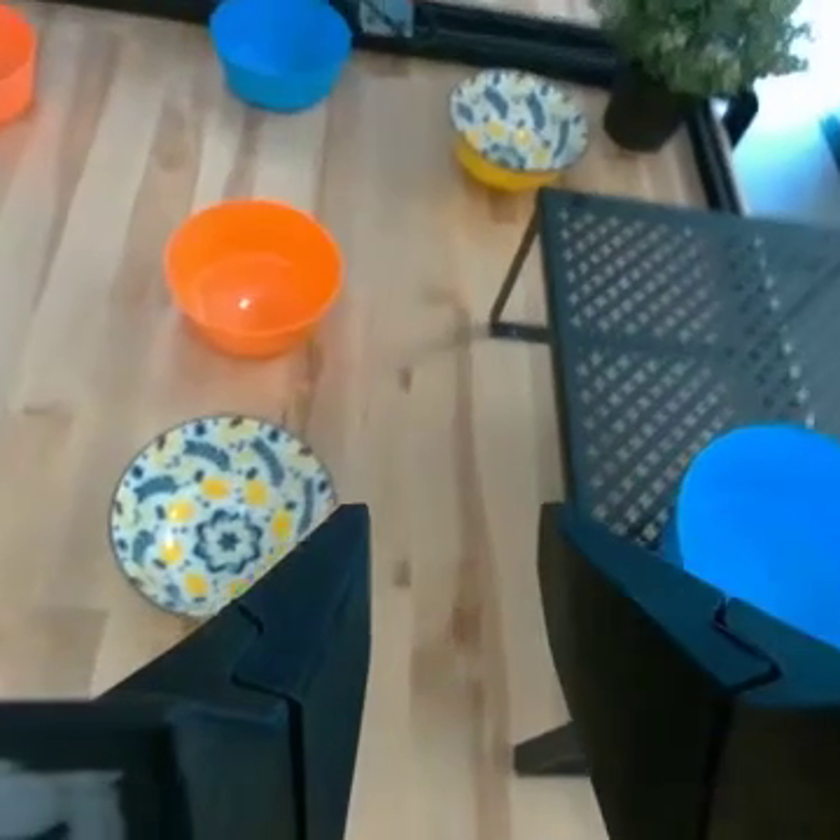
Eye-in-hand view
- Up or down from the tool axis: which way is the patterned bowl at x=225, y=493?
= down
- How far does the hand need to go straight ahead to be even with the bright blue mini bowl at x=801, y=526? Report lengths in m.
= 0.206
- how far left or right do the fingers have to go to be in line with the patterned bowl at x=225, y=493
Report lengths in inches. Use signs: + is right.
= -4.6
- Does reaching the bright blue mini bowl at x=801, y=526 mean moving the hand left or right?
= right
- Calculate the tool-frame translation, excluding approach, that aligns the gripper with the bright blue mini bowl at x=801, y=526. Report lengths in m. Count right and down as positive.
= 0.170, 0.110
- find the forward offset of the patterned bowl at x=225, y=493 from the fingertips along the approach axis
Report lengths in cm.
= 32.0
